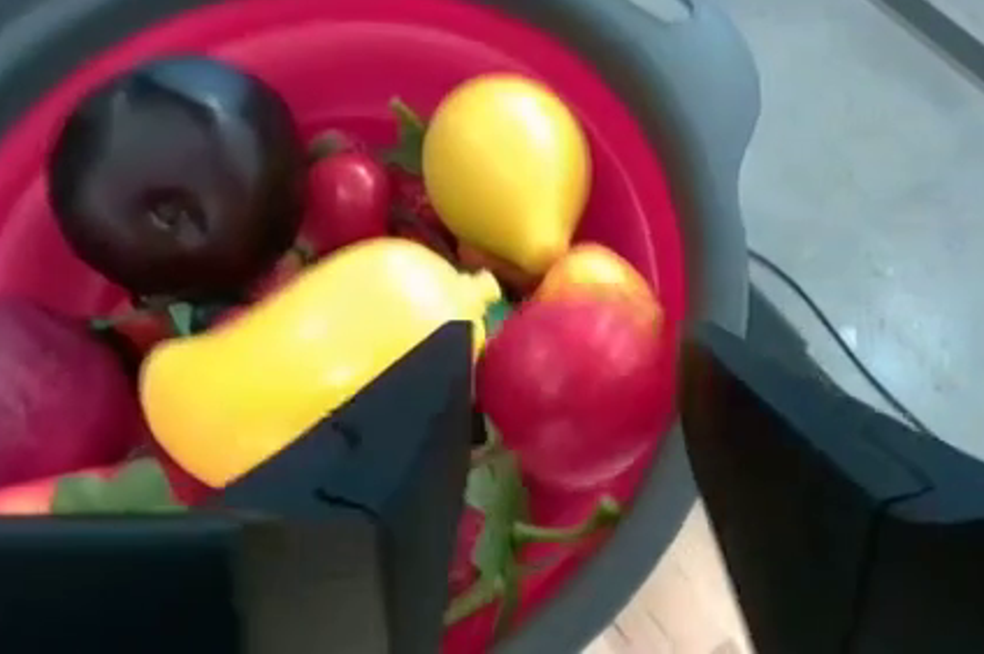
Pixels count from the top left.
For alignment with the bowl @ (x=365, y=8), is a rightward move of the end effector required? no
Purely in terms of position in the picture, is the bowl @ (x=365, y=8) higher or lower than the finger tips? higher
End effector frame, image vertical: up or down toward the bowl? up
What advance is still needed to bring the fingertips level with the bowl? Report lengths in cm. about 13.2 cm
